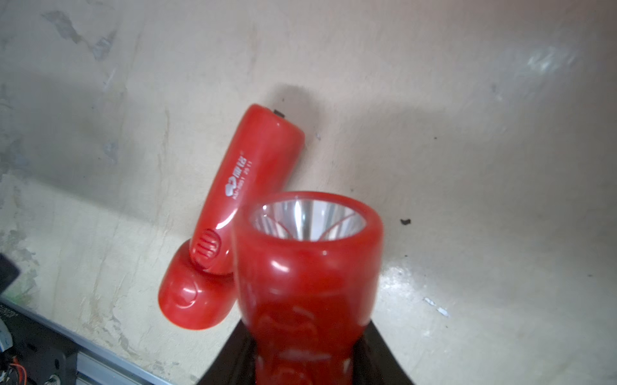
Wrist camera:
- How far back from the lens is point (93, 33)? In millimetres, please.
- 162 mm from the camera.
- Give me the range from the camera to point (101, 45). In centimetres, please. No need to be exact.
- That's 16 cm.
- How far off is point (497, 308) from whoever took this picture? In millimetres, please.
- Point (497, 308) sits about 124 mm away.
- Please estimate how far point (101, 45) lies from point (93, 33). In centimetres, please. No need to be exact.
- approx 1 cm
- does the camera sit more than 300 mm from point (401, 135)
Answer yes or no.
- no
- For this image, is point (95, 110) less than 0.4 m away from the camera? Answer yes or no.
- yes
